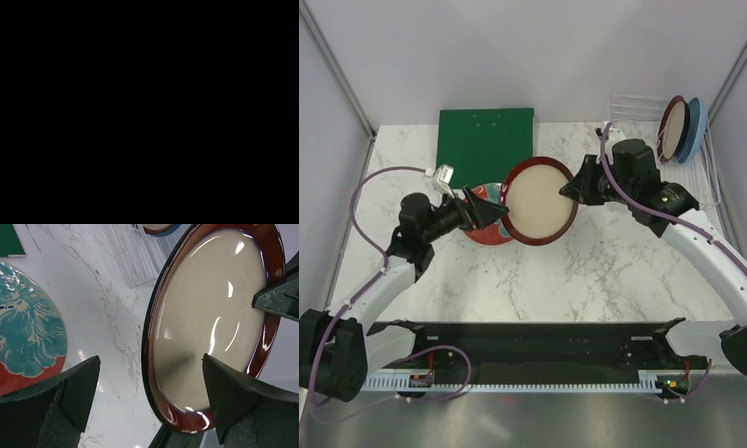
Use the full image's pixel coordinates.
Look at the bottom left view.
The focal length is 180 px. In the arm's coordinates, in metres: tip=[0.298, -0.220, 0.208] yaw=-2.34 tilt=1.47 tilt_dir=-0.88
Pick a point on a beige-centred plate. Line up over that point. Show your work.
Beige-centred plate: pixel (210, 322)
Spot straight below the gripper: (150, 359)
Offset right in the image: about 0.040 m
Offset up in the image: about 0.038 m
Image right, in the arm's axes = (cos(yaw), sin(yaw)) = (cos(-2.34), sin(-2.34)) = (-0.696, -0.718)
Image up, in the arm's axes = (-sin(yaw), cos(yaw)) = (0.718, -0.696)
Move = offset right * image right + offset up * image up = 0.040 * (-0.696, -0.718) + 0.038 * (0.718, -0.696) = (-0.001, -0.055) m
Goal = tip + move = (0.298, -0.220) + (-0.001, -0.055) = (0.297, -0.275) m
Length of the move = sqrt((-0.001)^2 + (-0.055)^2) = 0.055 m
Already lined up (within 0.02 m)? 0.055 >= 0.02, so no
